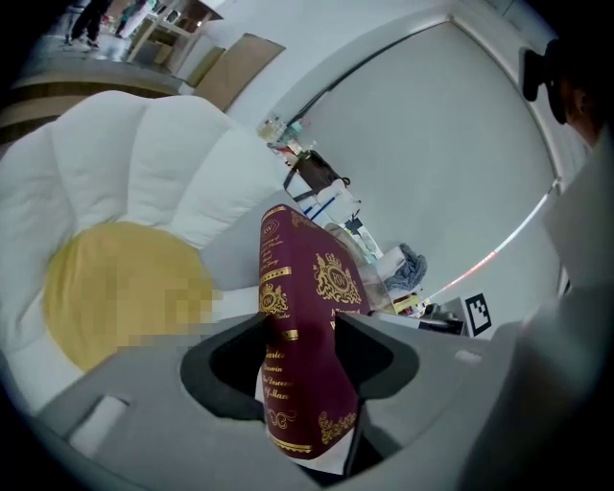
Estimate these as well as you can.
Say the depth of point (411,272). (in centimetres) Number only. 81.5
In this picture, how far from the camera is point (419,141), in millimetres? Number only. 692
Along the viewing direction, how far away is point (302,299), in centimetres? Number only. 10.6
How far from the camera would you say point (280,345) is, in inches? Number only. 3.5
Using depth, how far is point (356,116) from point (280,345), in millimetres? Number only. 1249
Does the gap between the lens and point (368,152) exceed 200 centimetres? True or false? False.
